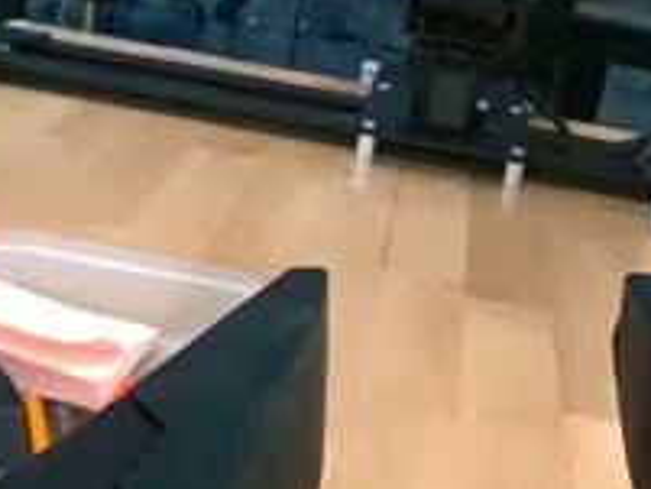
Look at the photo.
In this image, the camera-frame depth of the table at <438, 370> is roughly 51.5 cm.
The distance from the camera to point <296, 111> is 81.7 cm.
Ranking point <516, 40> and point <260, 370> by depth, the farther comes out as point <516, 40>.
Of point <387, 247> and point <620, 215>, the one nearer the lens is point <387, 247>.
